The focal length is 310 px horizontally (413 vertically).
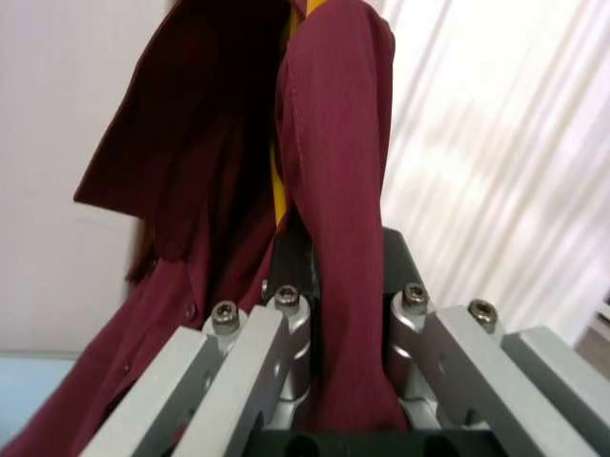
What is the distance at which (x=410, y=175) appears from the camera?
54.7 cm

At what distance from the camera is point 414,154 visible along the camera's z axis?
0.54m

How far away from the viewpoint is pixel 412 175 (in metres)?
0.54

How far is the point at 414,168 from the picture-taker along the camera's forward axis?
0.54 metres

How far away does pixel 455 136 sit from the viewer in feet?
1.62

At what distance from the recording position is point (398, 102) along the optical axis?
1.876 feet

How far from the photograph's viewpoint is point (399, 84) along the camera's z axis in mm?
573
